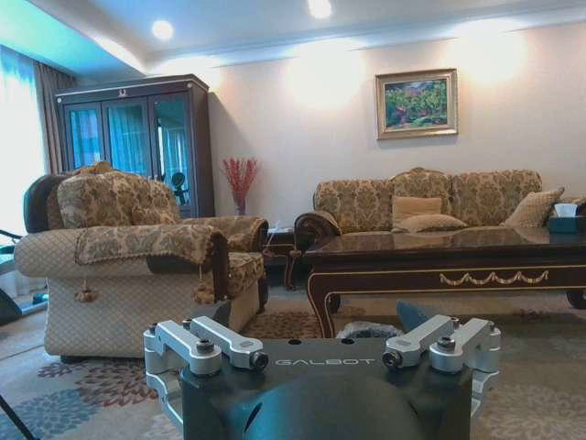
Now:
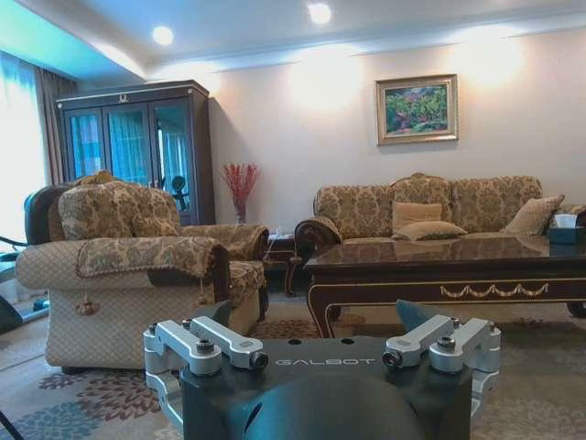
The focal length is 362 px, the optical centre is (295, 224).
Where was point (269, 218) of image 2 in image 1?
[269, 212]
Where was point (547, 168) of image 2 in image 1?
[547, 162]
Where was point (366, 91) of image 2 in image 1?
[366, 85]
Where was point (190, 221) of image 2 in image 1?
[190, 214]
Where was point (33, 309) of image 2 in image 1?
[32, 302]
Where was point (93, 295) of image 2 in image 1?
[92, 283]
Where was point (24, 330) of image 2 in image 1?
[23, 322]
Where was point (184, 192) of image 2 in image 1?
[184, 188]
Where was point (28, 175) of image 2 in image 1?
[28, 169]
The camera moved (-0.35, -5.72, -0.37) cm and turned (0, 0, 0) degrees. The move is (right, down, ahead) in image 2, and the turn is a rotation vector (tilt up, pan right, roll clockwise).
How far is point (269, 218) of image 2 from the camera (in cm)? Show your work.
Same point in image 1: (269, 212)
Lens distortion: small
Corrected for the turn = (269, 212) rotated by (0, 0, 0) degrees = (269, 212)
Shift in y = 212 - 218 = -6 px, too small to triangulate
Depth ≈ 394.4 cm
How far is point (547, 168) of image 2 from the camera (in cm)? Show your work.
Same point in image 1: (547, 162)
Lens distortion: small
Corrected for the turn = (547, 162) rotated by (0, 0, 0) degrees = (547, 162)
Shift in y = 162 - 168 = -6 px, too small to triangulate
Depth ≈ 351.0 cm
